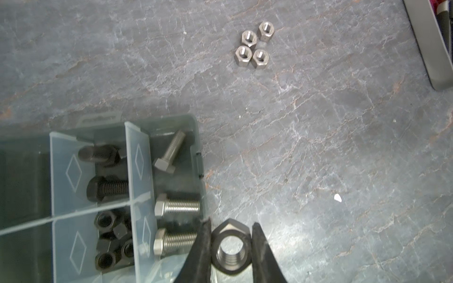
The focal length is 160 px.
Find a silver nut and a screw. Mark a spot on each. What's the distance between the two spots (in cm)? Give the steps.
Silver nut: at (260, 59), depth ≈ 24.8 cm
Screw: at (164, 162), depth ≈ 18.3 cm
Gap in the image plane ≈ 18.8 cm
Depth gap = 24.8 - 18.3 = 6.5 cm
Distance = √(gap in the image plane² + depth gap²) = √(18.8² + 6.5²) = 19.9 cm
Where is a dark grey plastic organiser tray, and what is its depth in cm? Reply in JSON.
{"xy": [60, 213], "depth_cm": 14.1}
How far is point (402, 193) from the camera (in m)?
0.247
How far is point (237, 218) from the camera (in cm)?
20.9
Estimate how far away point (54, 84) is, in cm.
20.6
